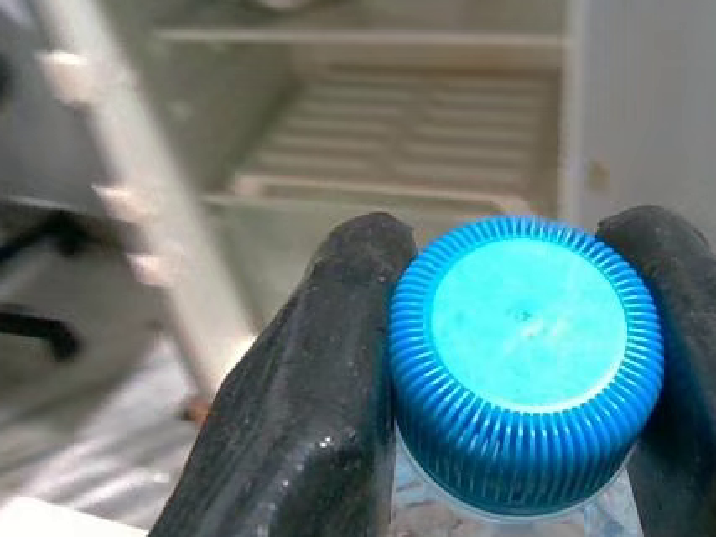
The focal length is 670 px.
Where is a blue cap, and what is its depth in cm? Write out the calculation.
Pixel: (525, 336)
Edge pixels: (525, 218), (525, 516)
Apparent size = 516 − 218 = 298 px
Actual size ≈ 3.2 cm
Depth = focal length × actual size ÷ apparent size = 670 × 3.2 ÷ 298 = 7.2 cm
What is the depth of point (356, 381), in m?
0.062
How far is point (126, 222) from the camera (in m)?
0.630
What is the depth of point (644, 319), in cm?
7.1
